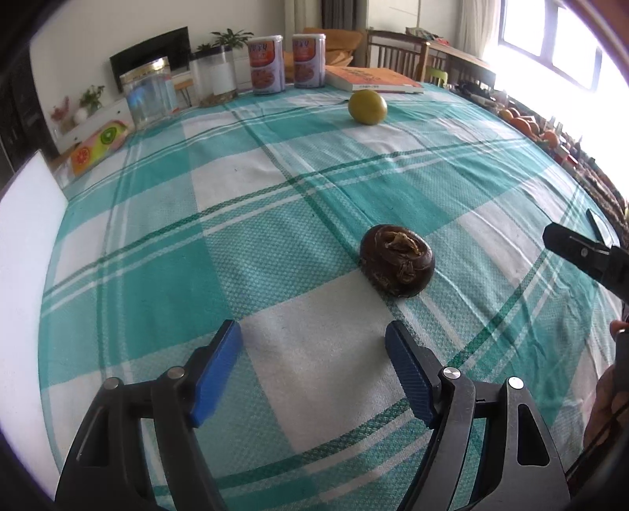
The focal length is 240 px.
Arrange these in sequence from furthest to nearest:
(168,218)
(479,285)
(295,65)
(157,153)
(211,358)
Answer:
(295,65)
(157,153)
(168,218)
(479,285)
(211,358)

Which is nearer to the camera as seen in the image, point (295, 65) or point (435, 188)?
point (435, 188)

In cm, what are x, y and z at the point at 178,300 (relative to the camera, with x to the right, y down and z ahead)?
(-8.0, 2.4, 13.0)

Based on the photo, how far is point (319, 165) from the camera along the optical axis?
210 mm

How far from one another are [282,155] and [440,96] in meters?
0.514

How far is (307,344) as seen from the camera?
0.116 m

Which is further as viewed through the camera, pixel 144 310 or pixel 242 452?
pixel 144 310

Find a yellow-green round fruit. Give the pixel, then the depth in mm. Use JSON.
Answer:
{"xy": [367, 107], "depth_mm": 252}

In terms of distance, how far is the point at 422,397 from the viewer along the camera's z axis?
0.222 feet

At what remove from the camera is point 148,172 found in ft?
0.732

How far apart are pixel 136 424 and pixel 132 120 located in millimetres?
490

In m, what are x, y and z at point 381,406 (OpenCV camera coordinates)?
(0.033, 0.069, 0.096)

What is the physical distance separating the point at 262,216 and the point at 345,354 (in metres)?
0.109

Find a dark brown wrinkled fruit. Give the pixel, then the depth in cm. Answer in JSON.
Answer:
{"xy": [397, 265], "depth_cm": 12.1}

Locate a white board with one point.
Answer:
[23,244]

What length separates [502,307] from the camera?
123mm

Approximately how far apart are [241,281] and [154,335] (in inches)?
2.51

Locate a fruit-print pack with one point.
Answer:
[98, 147]

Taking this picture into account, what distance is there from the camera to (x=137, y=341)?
0.112 meters

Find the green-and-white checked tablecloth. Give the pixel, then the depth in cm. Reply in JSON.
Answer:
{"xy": [243, 244], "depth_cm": 15.4}

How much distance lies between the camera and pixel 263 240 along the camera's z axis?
15.6 centimetres

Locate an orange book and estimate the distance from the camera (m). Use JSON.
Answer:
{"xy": [373, 79], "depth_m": 0.387}

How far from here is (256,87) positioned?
1.177 feet
